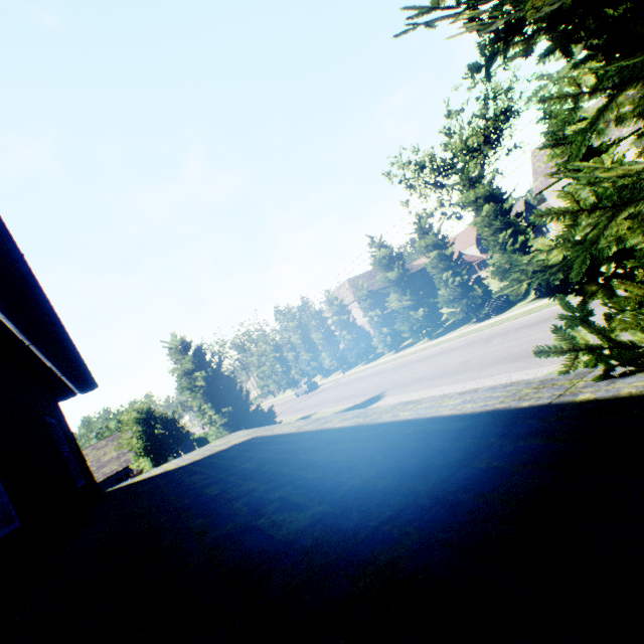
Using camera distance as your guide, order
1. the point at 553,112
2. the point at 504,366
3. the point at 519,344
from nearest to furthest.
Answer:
the point at 504,366
the point at 519,344
the point at 553,112

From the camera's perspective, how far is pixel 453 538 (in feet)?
4.51

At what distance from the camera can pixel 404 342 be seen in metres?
39.9

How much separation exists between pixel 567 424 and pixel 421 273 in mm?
59315

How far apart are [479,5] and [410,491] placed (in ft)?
14.2

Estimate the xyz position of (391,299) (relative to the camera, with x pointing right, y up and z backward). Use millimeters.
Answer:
(7154, 2316, -32938)

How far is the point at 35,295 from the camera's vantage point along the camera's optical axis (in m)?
4.05

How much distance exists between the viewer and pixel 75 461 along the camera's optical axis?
7.47 metres

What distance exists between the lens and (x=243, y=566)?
1784 mm

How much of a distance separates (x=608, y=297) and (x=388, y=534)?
143 inches

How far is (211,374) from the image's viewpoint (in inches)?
813

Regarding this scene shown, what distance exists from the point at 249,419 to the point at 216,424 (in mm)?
2054

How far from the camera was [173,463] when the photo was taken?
10.3 meters

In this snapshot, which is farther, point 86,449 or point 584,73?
point 86,449

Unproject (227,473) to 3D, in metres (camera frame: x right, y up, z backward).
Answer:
(-1.43, -2.31, -4.90)

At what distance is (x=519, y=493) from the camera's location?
5.06ft

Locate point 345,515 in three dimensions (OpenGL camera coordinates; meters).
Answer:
(0.14, -1.18, -1.96)

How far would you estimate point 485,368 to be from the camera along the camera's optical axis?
49.5ft

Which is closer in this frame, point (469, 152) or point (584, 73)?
point (584, 73)

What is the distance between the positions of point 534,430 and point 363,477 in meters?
1.29

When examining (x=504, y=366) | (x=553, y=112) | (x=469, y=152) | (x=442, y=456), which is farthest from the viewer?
(x=469, y=152)

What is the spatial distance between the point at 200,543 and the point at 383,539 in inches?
60.4

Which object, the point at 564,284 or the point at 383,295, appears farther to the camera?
the point at 383,295
